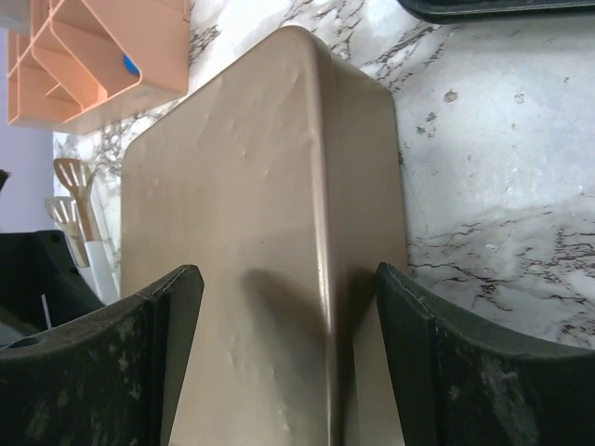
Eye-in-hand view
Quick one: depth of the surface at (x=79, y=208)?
The camera is 476 mm from the surface at (x=79, y=208).
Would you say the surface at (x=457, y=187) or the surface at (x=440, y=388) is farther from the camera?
The surface at (x=457, y=187), by depth.
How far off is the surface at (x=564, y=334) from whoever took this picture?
Depth: 135 mm.
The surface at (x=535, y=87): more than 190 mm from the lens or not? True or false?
false
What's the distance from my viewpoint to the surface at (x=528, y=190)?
Estimated at 143 mm.
